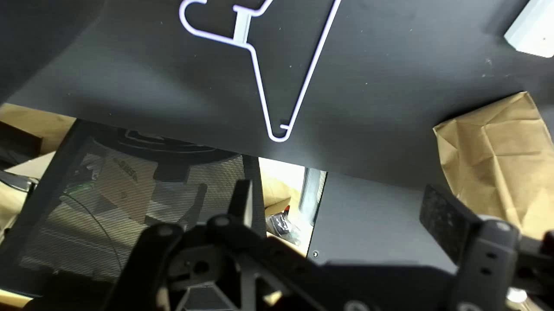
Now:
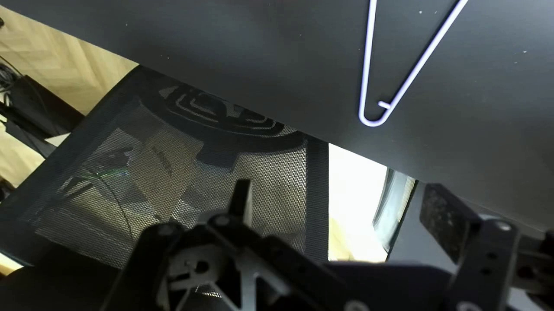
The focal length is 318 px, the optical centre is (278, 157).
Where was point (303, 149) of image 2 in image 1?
[239, 157]
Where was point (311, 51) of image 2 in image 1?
[221, 97]
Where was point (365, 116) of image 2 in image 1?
[274, 135]
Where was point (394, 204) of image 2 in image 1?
[313, 191]
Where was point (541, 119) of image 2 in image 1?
[391, 122]
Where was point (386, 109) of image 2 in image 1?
[287, 130]
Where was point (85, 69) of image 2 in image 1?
hidden
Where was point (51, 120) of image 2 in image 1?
[4, 147]
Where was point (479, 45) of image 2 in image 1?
[336, 82]
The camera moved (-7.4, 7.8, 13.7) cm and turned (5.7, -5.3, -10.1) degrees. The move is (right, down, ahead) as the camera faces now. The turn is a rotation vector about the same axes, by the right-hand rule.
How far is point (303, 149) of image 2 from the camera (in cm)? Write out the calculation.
In image 1: (239, 157)
Lens distortion: small
Without the rotation = (239, 157) rotated by (-5.7, 5.3, 10.1) degrees = (266, 184)
Disparity in x = 266 − 303 = -37 px
Pixels from centre = 266 − 278 = -12 px
Depth = (focal length × move right − pixels from centre × move ahead) ÷ disparity = (318 × (-7.4) − (-12) × 13.7) ÷ (-37) = (-2353.2 − (-164.4)) ÷ (-37) = -2188.8 ÷ (-37) = 59.2 cm
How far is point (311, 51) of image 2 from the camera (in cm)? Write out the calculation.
In image 1: (221, 97)
Lens distortion: small
Without the rotation = (221, 97) rotated by (-5.7, 5.3, 10.1) degrees = (260, 123)
Disparity in y = 123 − 51 = 72 px
Pixels from centre = 123 − 157 = -34 px
Depth = (focal length × move down − pixels from centre × move ahead) ÷ disparity = (318 × 7.8 − (-34) × 13.7) ÷ 72 = (2480.4 − (-465.8)) ÷ 72 = 2946.2 ÷ 72 = 40.9 cm
